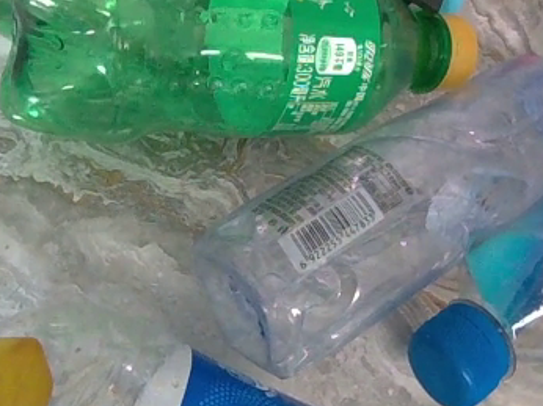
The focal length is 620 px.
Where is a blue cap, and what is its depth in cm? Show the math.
Location: (460, 356)
Endpoints: (424, 387), (498, 323)
Size in pixels = sqrt((498 - 424)^2 + (387 - 323)^2) = 98 px
Physical size ≈ 3.3 cm
Distance from the camera = focal length * physical size / size in pixels = 620 * 3.3 / 98 = 20.9 cm
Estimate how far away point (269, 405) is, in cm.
15.5
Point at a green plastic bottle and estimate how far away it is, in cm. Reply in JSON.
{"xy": [143, 32], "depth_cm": 15.2}
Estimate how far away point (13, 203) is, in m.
0.18
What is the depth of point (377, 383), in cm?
22.2
